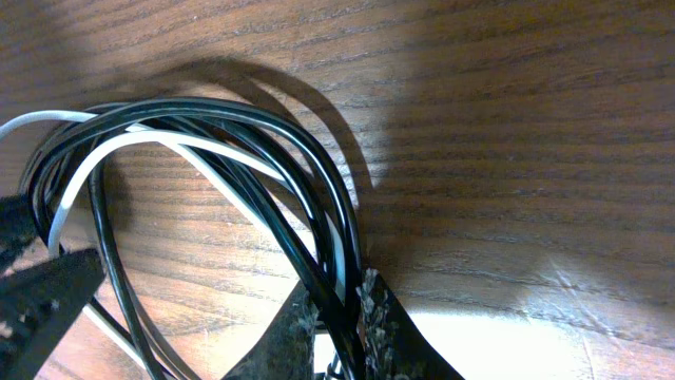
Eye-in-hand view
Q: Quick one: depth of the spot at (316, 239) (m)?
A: 0.091
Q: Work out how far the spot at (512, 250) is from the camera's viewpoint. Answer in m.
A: 0.078
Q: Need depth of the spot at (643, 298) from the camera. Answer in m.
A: 0.071
